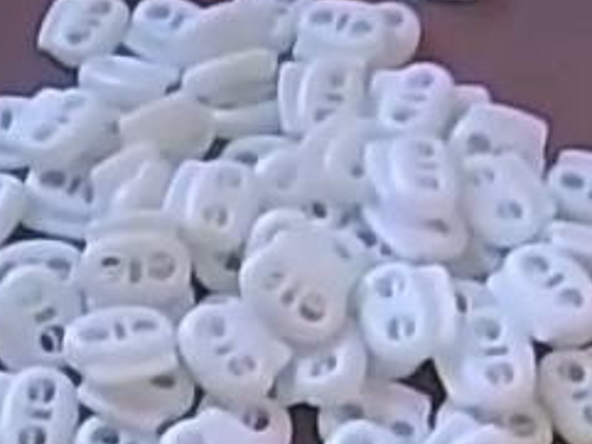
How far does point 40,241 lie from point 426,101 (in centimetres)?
9.1

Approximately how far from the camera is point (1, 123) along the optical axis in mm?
345

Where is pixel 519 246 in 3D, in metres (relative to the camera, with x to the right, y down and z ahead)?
(0.047, 0.005, 0.327)

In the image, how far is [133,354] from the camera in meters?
0.305

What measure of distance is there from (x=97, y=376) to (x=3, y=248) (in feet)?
0.132

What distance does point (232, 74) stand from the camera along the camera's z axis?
350 millimetres

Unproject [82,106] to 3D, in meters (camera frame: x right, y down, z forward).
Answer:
(-0.047, -0.025, 0.338)

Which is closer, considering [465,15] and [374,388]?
[374,388]

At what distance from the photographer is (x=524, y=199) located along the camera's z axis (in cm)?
33.1

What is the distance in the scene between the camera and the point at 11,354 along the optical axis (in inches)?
12.24

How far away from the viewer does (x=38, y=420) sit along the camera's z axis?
0.303 metres

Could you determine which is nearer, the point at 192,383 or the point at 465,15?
the point at 192,383

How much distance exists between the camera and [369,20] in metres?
0.361

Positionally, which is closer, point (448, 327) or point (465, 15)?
point (448, 327)

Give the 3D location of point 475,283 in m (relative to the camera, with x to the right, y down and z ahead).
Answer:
(0.037, 0.013, 0.325)

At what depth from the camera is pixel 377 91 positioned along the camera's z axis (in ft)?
1.140

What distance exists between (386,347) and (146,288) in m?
0.050

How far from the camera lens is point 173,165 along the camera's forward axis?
0.331 meters

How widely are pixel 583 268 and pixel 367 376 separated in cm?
5.2

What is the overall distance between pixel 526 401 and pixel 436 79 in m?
0.080

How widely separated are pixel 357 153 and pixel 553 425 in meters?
0.071
